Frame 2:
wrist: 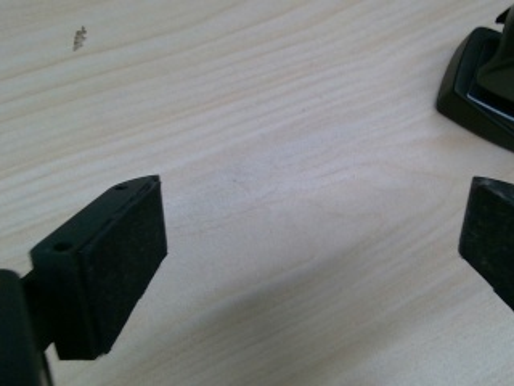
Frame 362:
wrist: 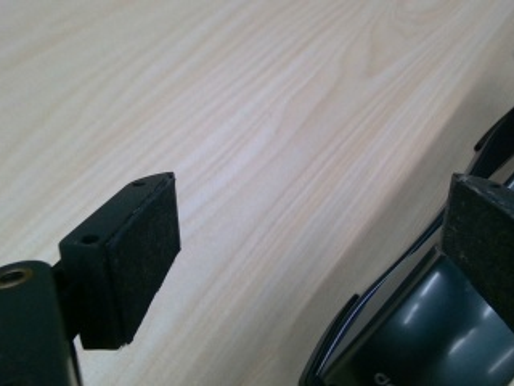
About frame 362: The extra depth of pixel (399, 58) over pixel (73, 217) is sixty-five millimetres.
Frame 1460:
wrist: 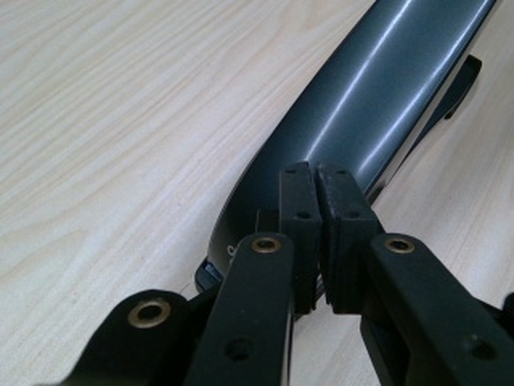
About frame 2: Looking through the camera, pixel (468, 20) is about one hundred seventy-nine millimetres away.
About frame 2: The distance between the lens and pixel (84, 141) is one hundred sixty-six millimetres.
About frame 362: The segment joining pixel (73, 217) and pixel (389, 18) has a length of two hundred sixty-seven millimetres.
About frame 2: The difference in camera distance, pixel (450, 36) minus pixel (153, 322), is forty millimetres.
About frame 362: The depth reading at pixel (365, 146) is two hundred twelve millimetres.
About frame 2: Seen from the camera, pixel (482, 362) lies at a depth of one hundred twenty-two millimetres.
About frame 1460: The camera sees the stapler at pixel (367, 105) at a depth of one hundred twenty-four millimetres.
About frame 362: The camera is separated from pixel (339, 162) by two hundred six millimetres.
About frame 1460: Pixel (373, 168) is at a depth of one hundred twenty-five millimetres.
